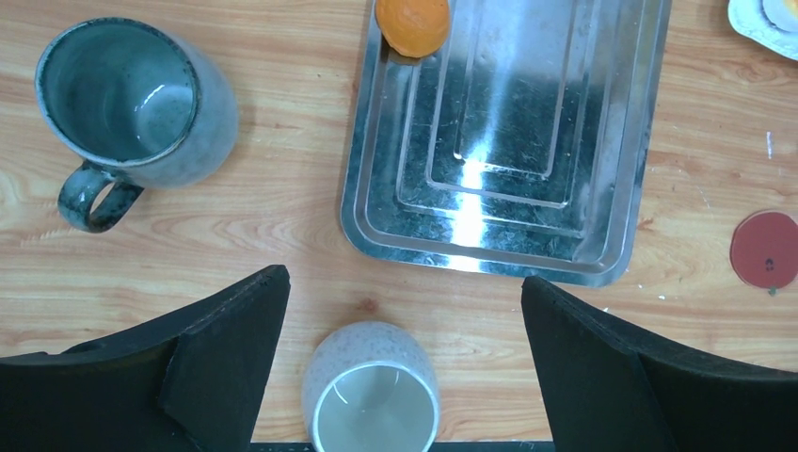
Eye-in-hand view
Of the red disc seen at (766, 234) and the mug seen at (370, 385), how many sit further right in the photo than the mug seen at (370, 385): none or one?
One.
If this image were shown on a transparent display and viewed from its front, is the mug seen at (370, 385) to the left or right of the red disc seen at (766, 234)?
Left.
Using the usual image convention with the origin at the top-left corner, which has a smaller row index: the mug seen at (370, 385) or the red disc seen at (766, 234)?
The red disc.
